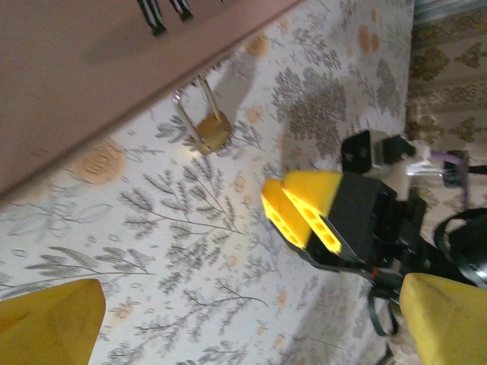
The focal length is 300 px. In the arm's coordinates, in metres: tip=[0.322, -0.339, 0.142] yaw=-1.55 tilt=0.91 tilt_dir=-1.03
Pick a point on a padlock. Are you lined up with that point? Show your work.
Padlock: at (212, 134)
Spot straight below the gripper: (97, 236)
Offset right in the image: about 0.076 m
Offset up in the image: about 0.064 m
Image right, in the arm's axes = (cos(yaw), sin(yaw)) = (cos(-1.55), sin(-1.55)) = (0.021, -1.000)
Image up, in the arm's axes = (-sin(yaw), cos(yaw)) = (1.000, 0.021)
Move = offset right * image right + offset up * image up = 0.076 * (0.021, -1.000) + 0.064 * (1.000, 0.021) = (0.066, -0.075) m
Goal = tip + move = (0.322, -0.339) + (0.066, -0.075) = (0.388, -0.414) m
Distance to move = sqrt(0.066^2 + (-0.075)^2) = 0.100 m
Lined up (within 0.02 m)? 0.100 >= 0.02, so no
